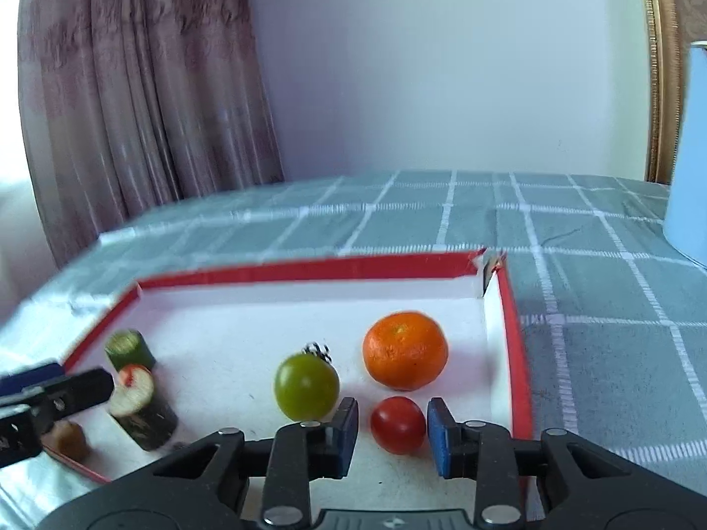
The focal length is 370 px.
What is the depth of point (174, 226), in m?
0.515
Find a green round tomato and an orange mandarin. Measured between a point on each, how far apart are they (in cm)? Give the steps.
Green round tomato: pixel (306, 387), depth ≈ 17.6 cm
Orange mandarin: pixel (405, 351), depth ≈ 18.5 cm
Offset across the image ≈ 5.1 cm
Depth offset = 18.5 − 17.6 = 0.9 cm
Total distance = √(offset across the image² + depth offset²) = √(5.1² + 0.9²) = 5.2 cm
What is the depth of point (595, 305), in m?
0.241
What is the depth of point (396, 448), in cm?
15.9
